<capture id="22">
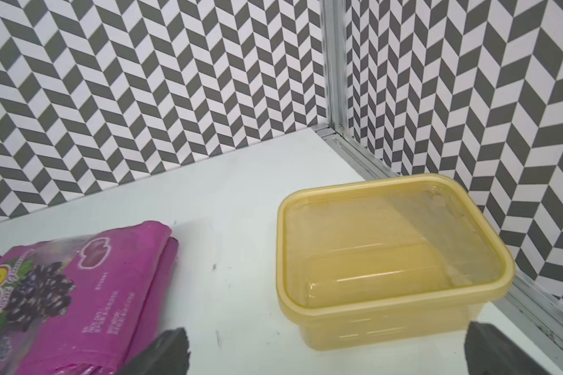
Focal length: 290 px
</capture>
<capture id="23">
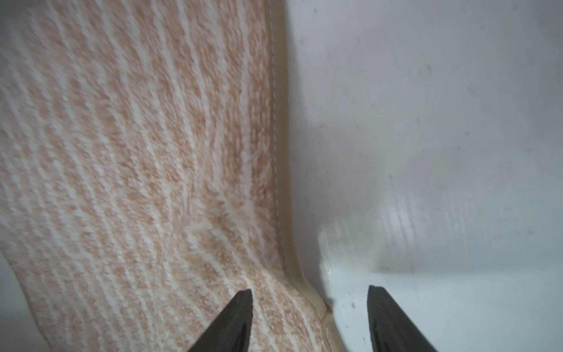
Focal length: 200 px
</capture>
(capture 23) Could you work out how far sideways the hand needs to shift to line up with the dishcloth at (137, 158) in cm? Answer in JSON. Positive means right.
{"right_cm": -8.9}

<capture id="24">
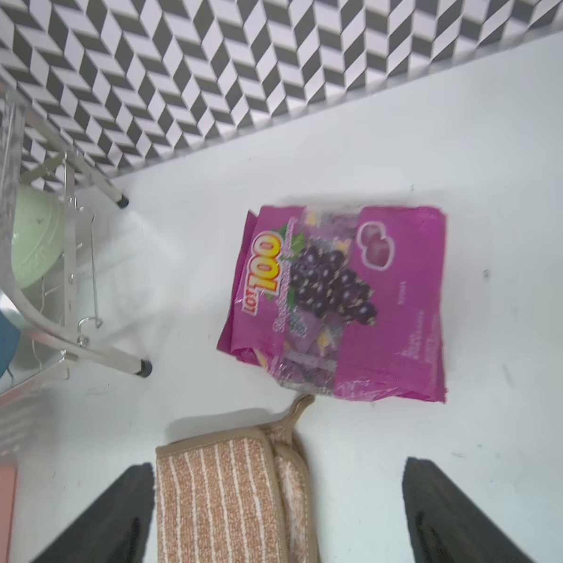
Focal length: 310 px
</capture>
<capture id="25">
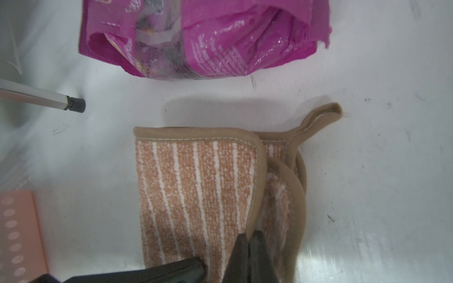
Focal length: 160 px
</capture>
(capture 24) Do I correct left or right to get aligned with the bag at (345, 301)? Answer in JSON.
{"answer": "right"}

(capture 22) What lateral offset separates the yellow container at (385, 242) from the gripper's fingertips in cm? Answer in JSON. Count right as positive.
{"right_cm": 8.6}

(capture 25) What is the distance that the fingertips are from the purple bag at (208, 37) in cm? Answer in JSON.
{"answer_cm": 10.4}

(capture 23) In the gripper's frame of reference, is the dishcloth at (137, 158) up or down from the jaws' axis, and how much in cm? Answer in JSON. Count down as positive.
{"down_cm": -5.1}

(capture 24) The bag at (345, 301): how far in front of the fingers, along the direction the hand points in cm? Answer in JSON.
{"answer_cm": 13.5}

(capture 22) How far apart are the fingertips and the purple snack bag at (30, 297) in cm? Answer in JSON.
{"answer_cm": 26.5}

